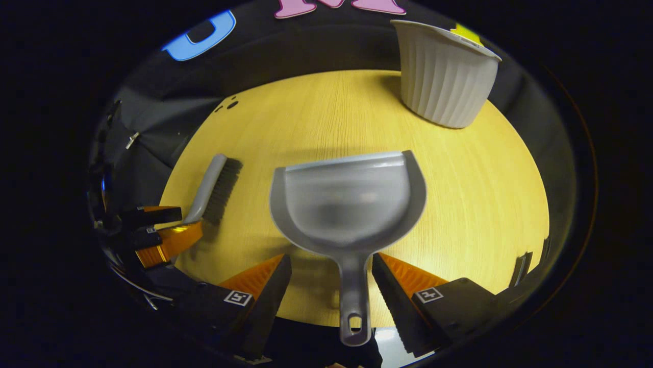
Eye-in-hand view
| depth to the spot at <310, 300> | 7in |
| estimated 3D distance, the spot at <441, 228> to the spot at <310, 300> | 9in |
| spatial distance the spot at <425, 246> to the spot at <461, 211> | 4in |
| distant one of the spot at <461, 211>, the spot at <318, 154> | the spot at <318, 154> |
